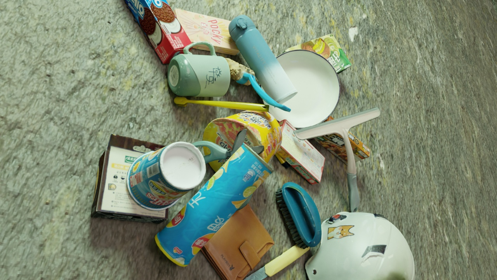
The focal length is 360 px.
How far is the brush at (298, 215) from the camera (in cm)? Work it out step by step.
Edge pixels: (287, 182), (314, 247)
Real size across the view ≈ 14.8 cm
Apparent size = √((314 - 287)² + (247 - 182)²) = 70 px
Distance from the camera = focal length × real size / apparent size = 360 × 14.8 / 70 = 76.1 cm
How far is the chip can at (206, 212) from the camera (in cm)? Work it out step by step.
Edge pixels: (261, 157), (166, 257)
Real size across the view ≈ 22.4 cm
Apparent size = √((261 - 166)² + (257 - 157)²) = 138 px
Distance from the camera = focal length × real size / apparent size = 360 × 22.4 / 138 = 58.4 cm
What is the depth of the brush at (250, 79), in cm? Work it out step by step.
Edge pixels: (229, 66), (290, 109)
Real size across the view ≈ 15.4 cm
Apparent size = √((290 - 229)² + (109 - 66)²) = 75 px
Distance from the camera = focal length × real size / apparent size = 360 × 15.4 / 75 = 73.9 cm
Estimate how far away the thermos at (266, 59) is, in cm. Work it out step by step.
Edge pixels: (234, 18), (286, 101)
Real size across the view ≈ 22.5 cm
Apparent size = √((286 - 234)² + (101 - 18)²) = 98 px
Distance from the camera = focal length × real size / apparent size = 360 × 22.5 / 98 = 82.7 cm
